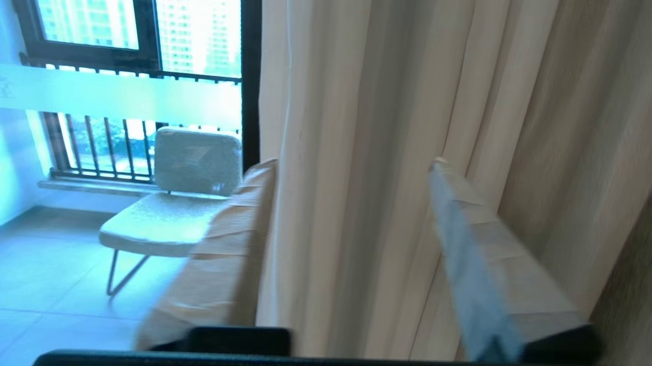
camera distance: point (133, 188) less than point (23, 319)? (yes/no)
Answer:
no
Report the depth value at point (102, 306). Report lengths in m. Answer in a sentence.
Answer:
That's 1.62 meters.
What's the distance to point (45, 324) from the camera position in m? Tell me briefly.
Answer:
1.49 meters or so.
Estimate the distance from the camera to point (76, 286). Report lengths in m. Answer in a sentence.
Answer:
The depth is 1.70 meters.
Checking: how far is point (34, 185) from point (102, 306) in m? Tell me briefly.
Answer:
Around 1.06 meters.
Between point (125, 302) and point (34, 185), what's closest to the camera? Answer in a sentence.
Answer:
Point (125, 302) is the nearer one.
